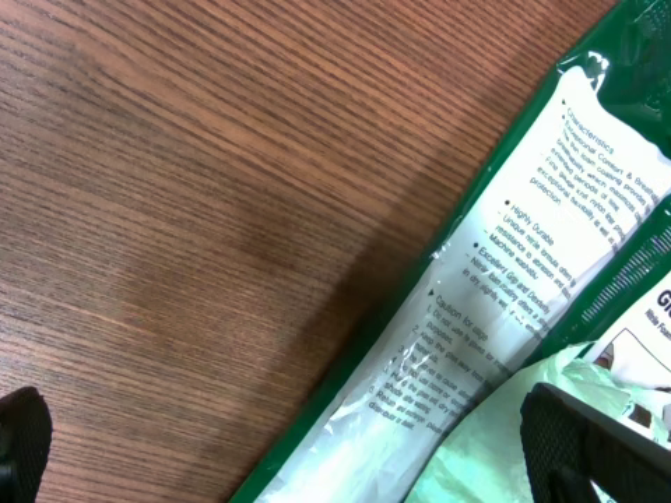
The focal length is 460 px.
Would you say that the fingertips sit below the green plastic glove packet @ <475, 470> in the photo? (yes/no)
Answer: No.
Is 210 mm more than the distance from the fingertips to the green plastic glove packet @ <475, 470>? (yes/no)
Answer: Yes.
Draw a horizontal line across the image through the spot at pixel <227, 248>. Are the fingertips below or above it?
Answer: Below.
